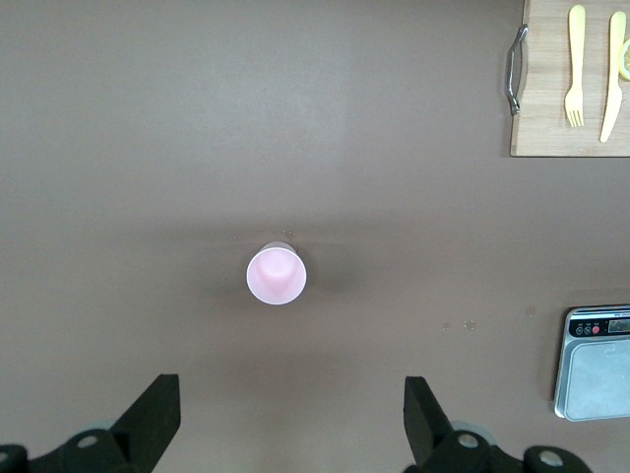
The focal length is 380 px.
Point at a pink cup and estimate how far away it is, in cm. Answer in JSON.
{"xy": [277, 271], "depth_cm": 53.2}
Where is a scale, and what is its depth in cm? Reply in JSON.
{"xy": [594, 371], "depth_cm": 63.7}
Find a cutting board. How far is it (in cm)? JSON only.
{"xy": [543, 132], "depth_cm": 55.6}
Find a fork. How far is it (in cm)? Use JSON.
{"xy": [574, 99], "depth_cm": 54.3}
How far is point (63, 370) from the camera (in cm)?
57.6
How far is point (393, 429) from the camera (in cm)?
65.7
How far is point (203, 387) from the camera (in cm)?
60.5
